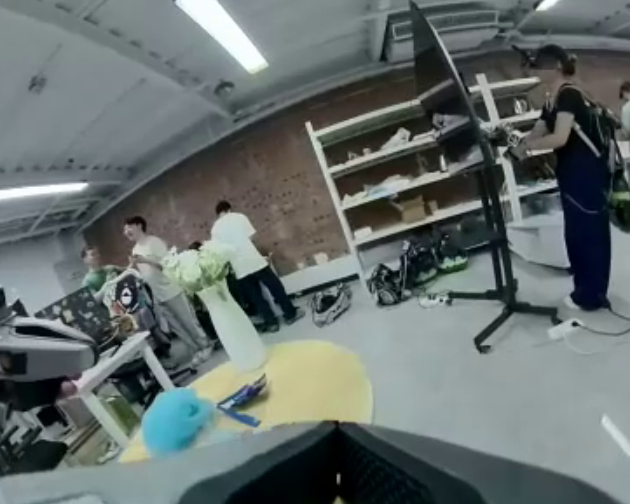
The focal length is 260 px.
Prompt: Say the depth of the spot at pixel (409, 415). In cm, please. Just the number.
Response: 107.2

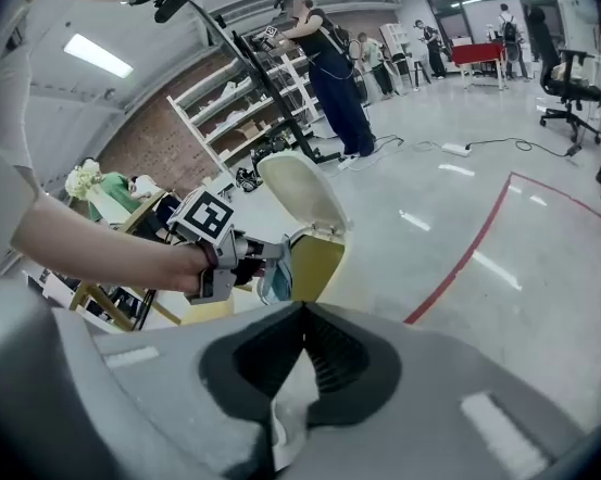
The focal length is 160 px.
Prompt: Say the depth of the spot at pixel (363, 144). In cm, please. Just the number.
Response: 131.7

